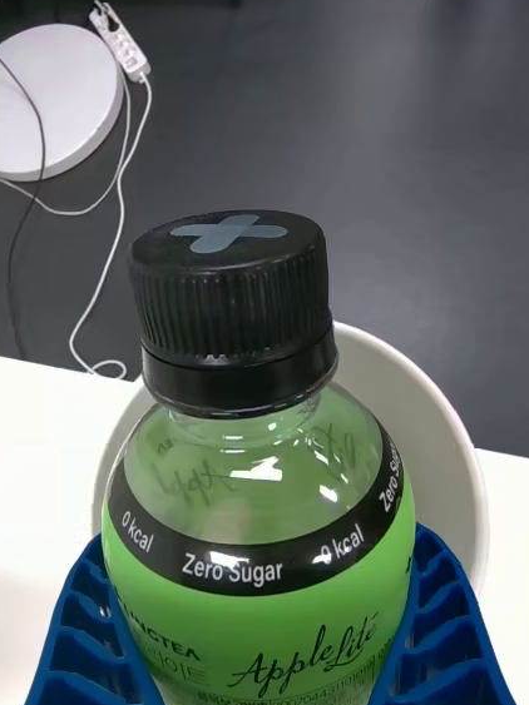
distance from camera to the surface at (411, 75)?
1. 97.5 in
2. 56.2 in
2
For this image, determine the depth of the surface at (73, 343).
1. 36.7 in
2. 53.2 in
2
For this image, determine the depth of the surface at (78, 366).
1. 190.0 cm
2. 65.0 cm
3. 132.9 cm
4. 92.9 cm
3
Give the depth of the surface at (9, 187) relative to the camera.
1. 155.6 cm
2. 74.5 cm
1
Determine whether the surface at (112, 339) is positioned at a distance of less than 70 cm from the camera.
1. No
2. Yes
1
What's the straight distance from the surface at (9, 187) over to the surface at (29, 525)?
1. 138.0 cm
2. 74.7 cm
1
